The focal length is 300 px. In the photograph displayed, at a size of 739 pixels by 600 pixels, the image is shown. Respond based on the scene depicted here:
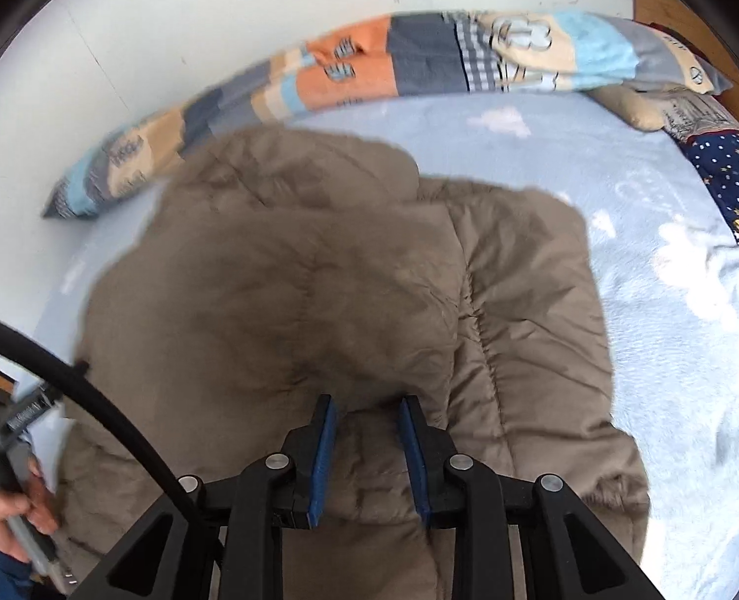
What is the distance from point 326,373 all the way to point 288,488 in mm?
60

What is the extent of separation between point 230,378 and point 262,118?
1.789 ft

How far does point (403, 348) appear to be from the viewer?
0.382ft

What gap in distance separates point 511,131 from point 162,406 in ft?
1.506

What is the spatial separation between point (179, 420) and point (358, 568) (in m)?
0.113

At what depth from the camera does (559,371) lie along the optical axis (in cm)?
11.5

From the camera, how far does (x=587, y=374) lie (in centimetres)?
11.2

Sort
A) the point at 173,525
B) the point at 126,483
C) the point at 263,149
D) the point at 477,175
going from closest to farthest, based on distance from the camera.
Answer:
the point at 173,525
the point at 126,483
the point at 263,149
the point at 477,175

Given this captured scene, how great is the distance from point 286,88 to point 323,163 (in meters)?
0.380

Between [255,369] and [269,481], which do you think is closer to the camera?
[269,481]

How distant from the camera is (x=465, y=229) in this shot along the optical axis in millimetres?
165

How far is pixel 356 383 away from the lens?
0.387 feet

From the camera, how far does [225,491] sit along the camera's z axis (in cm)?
6.1

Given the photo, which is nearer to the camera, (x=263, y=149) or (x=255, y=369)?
(x=255, y=369)

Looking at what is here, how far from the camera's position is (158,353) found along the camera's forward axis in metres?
0.138

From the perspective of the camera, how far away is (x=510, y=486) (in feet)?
0.212

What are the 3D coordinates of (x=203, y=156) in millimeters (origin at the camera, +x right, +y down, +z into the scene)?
(-162, -146, 244)

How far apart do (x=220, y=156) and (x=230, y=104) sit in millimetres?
347

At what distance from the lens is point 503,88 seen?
392mm

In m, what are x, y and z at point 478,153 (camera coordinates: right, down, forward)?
(0.128, -0.176, 0.315)

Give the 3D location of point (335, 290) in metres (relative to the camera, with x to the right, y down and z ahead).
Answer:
(-0.015, -0.004, 0.133)

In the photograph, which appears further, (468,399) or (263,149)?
(263,149)

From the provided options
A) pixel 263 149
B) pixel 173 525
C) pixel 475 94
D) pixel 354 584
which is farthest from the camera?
pixel 475 94
